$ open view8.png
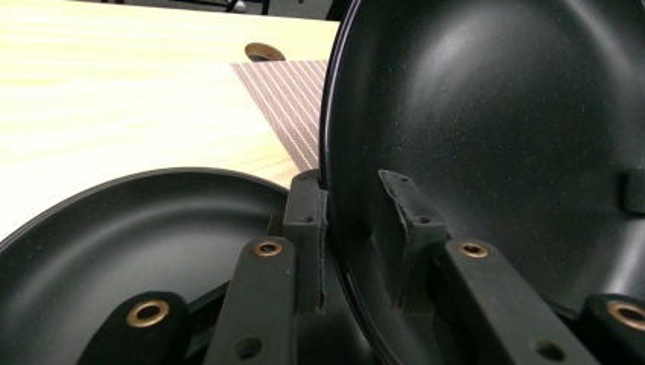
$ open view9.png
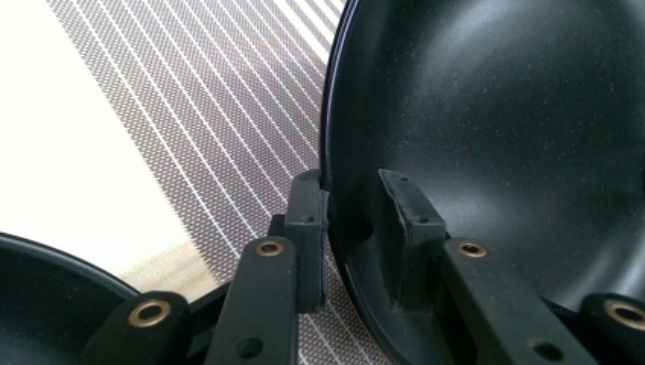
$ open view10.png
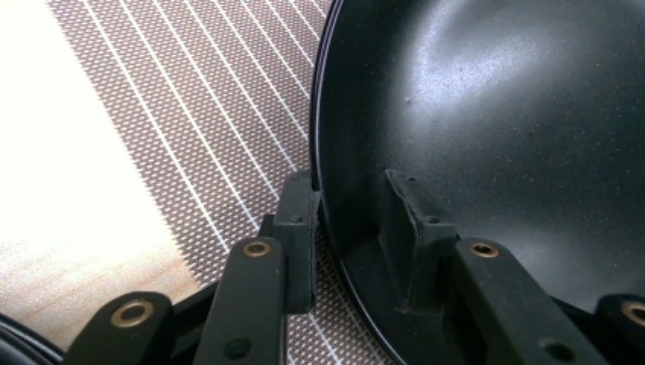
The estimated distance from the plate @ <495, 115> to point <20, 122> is 17cm.
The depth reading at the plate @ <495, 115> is 13cm.
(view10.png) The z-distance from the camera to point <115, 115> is 12cm.
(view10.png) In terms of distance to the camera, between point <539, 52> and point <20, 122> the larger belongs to point <539, 52>.
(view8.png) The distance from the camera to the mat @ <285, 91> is 36cm.
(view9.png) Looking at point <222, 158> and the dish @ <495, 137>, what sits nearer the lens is the dish @ <495, 137>.
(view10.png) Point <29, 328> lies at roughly 9cm from the camera.
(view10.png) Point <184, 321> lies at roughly 6cm from the camera.
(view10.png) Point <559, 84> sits 14cm from the camera.
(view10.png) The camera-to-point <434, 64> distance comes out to 12cm.
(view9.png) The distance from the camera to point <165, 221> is 15cm.
